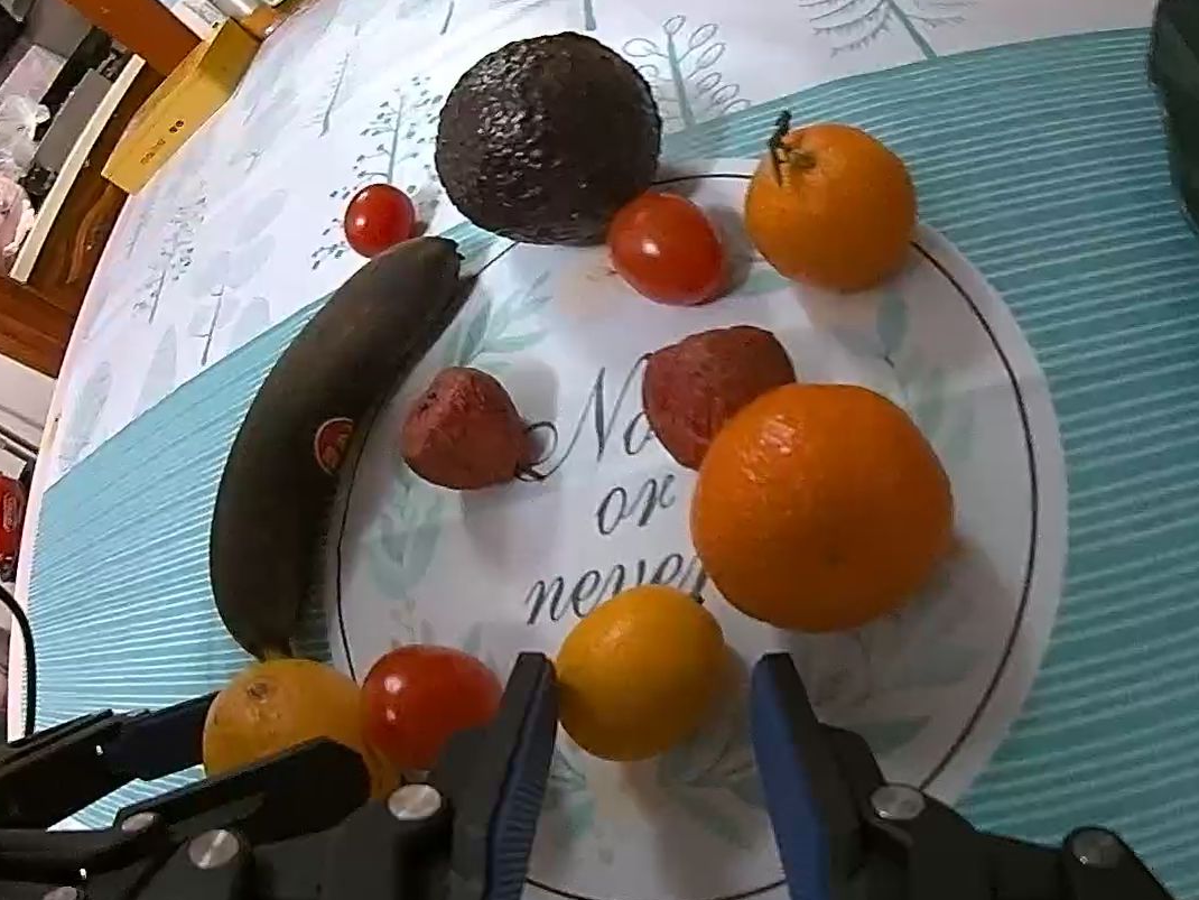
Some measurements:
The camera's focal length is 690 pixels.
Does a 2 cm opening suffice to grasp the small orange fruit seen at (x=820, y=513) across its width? nope
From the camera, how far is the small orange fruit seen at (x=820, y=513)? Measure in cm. It's about 10 cm away.
